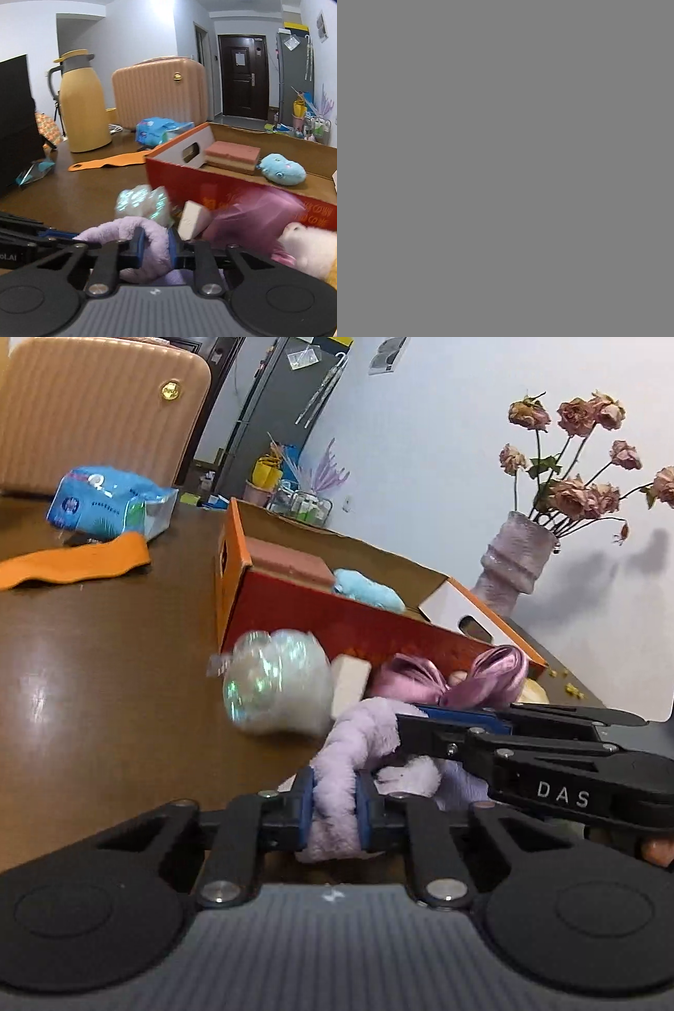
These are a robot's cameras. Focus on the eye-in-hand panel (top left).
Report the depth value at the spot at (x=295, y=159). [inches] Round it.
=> 13 in, roughly.
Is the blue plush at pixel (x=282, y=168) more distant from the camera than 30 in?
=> no
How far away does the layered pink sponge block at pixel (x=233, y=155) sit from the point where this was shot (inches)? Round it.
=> Depth: 13 in.
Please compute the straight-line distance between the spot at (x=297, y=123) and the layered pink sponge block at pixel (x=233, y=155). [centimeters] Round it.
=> 246 cm or so.
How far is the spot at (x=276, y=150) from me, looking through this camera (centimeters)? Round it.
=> It's roughly 35 cm from the lens.
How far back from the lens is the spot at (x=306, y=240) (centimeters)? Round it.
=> Depth: 13 cm.
